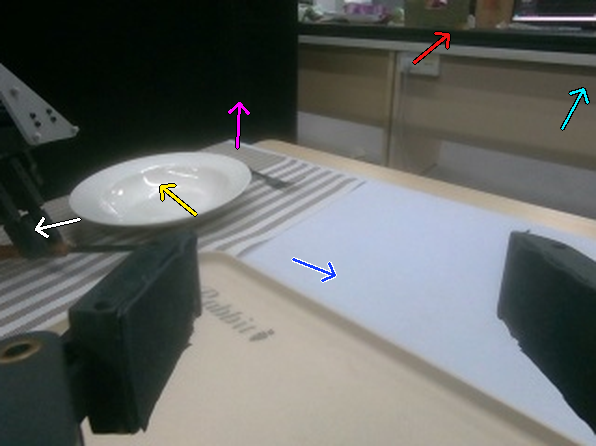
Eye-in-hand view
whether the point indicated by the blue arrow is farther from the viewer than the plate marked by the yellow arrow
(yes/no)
No.

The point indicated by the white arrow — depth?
About 37.2 cm.

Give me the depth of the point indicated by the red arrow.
About 110.5 cm.

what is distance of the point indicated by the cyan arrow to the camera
About 98.0 cm.

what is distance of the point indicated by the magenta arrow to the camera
About 89.2 cm.

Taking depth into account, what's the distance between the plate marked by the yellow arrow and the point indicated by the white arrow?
About 19.3 cm.

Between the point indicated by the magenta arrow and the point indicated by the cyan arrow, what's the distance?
About 85.1 cm.

